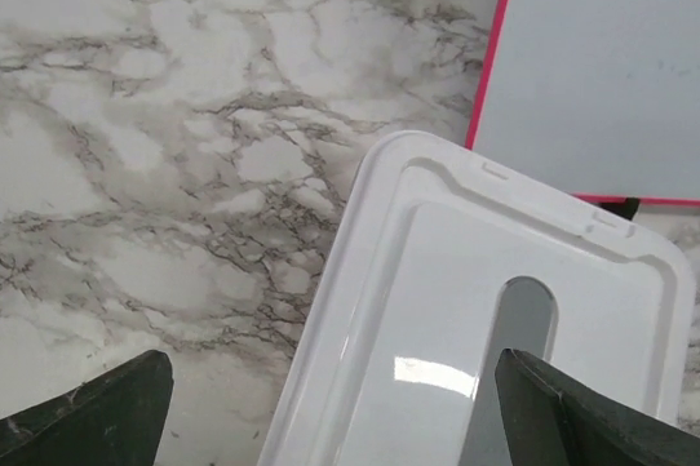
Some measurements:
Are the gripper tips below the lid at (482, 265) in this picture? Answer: Yes.
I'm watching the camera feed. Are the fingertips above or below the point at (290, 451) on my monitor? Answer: Above.
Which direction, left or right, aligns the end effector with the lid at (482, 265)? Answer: right
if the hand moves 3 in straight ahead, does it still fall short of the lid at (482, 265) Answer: Yes.
